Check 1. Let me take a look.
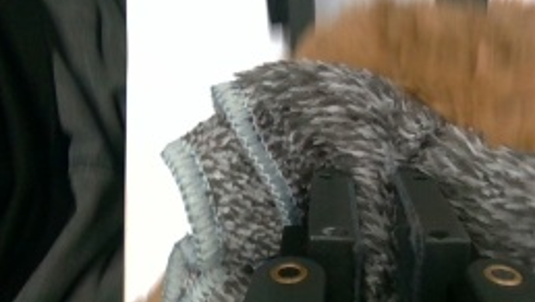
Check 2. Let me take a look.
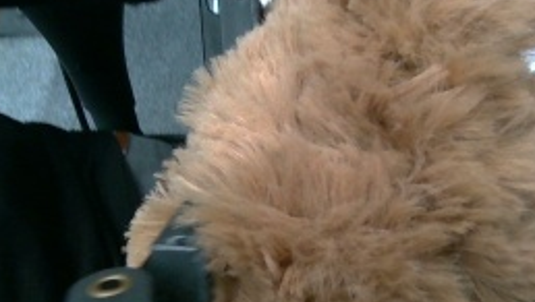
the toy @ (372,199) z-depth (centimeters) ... 8
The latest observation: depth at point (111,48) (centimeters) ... 49
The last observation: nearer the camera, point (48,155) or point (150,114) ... point (48,155)
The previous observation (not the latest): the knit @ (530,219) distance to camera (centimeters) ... 8
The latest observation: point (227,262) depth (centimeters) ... 8
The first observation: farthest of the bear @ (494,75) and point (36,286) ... point (36,286)
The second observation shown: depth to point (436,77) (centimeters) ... 8
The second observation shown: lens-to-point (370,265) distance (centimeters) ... 7
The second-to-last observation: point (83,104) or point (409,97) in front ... point (409,97)
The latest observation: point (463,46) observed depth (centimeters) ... 8
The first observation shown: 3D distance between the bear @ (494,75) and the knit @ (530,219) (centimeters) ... 6
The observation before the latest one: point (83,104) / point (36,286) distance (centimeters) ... 12
